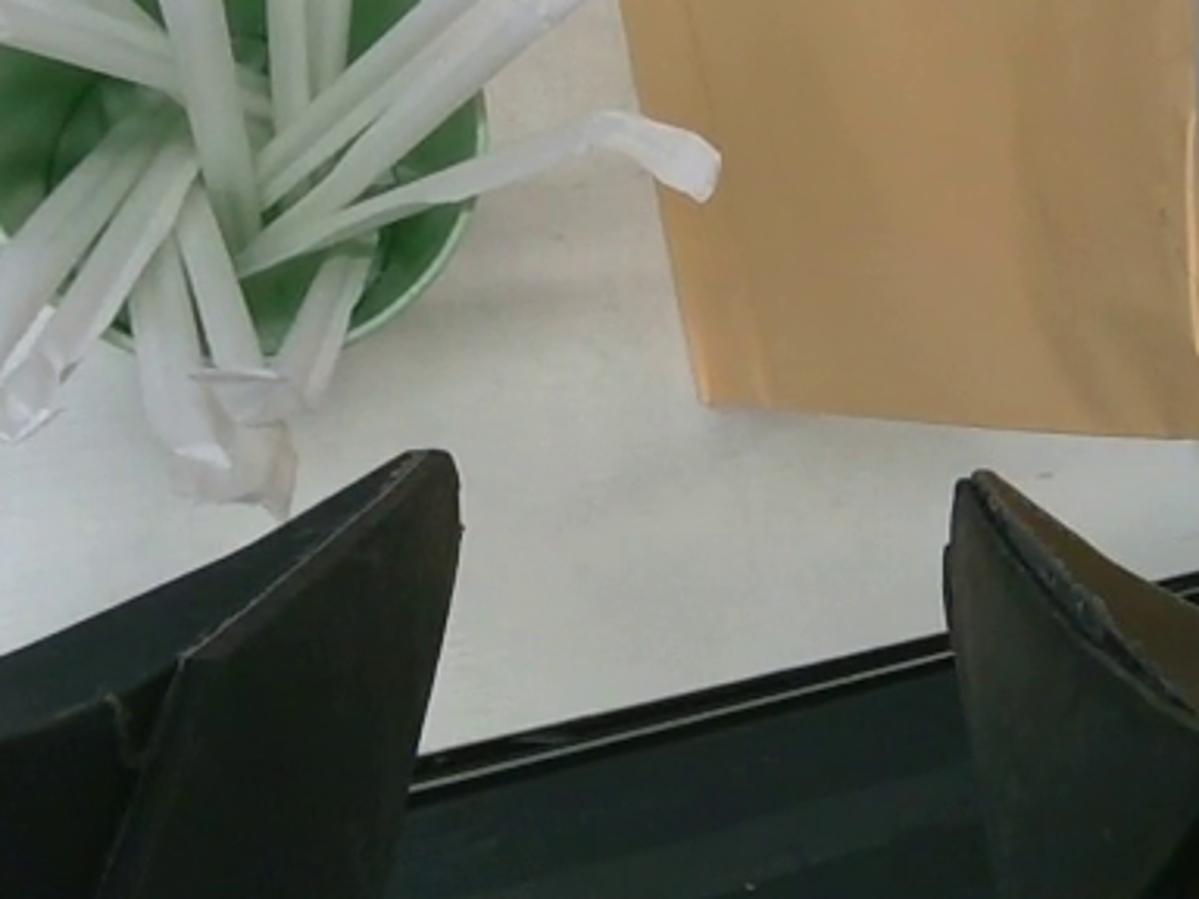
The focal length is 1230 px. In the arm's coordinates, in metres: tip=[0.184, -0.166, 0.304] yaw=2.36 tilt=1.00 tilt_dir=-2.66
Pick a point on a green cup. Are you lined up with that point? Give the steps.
Green cup: pixel (35, 113)
Going straight down, the gripper lands at: (371, 429)
Offset right in the picture ≈ -0.091 m
Offset up in the picture ≈ 0.075 m
Picture right, in the arm's axes = (cos(yaw), sin(yaw)) = (cos(2.36), sin(2.36)) = (-0.710, 0.704)
Picture up, in the arm's axes = (-sin(yaw), cos(yaw)) = (-0.704, -0.710)
Move = offset right × picture right + offset up × picture up = -0.091 × (-0.710, 0.704) + 0.075 × (-0.704, -0.710) = (0.012, -0.117) m
Goal = tip + move = (0.184, -0.166) + (0.012, -0.117) = (0.196, -0.283) m
Distance to move = √(0.012² + (-0.117)²) = 0.118 m
Lined up (within 0.02 m)? 0.118 ≥ 0.02, so no
